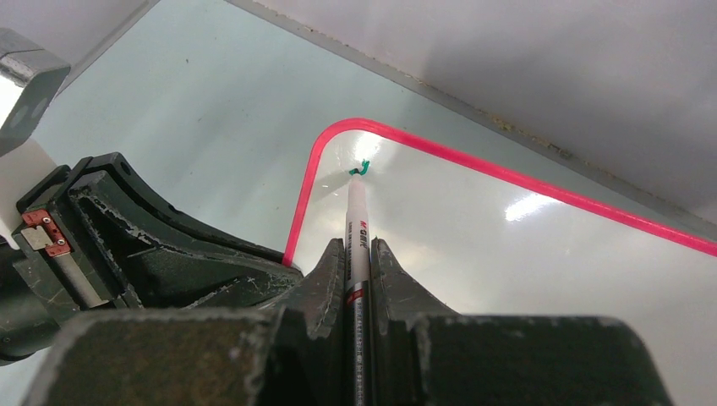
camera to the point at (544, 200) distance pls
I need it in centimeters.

17.2 centimeters.

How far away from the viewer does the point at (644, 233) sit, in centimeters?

16.8 centimeters.

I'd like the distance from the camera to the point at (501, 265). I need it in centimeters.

19.2 centimeters.

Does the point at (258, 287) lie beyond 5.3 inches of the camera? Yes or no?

Yes.

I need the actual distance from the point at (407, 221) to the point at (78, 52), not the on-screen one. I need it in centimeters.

52.1 centimeters.

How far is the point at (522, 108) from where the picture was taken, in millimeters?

455 millimeters.

